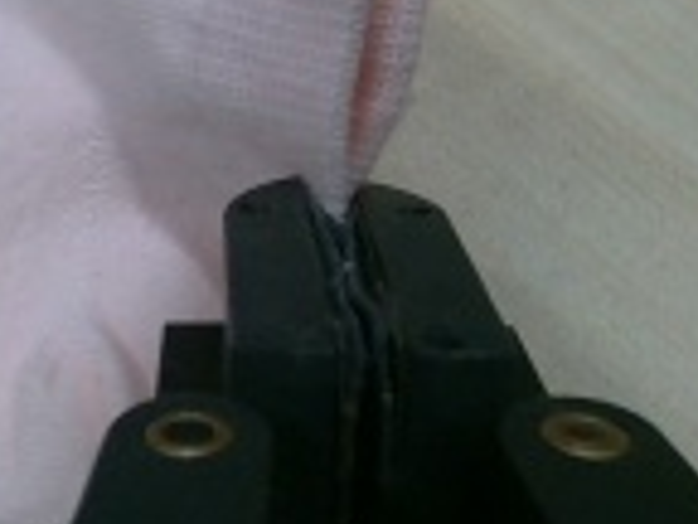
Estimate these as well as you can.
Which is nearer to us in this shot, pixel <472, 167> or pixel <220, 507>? Pretty sure it's pixel <220, 507>.
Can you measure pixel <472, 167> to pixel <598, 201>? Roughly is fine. Around 17 mm, point to point.
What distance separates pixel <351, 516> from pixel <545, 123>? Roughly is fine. Estimated: 78 mm.
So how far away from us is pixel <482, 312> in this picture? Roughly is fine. Its depth is about 83 mm.
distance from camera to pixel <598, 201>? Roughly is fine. Roughly 143 mm.
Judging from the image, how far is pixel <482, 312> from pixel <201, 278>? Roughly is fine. About 54 mm apart.
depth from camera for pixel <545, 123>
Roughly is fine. 146 mm from the camera.
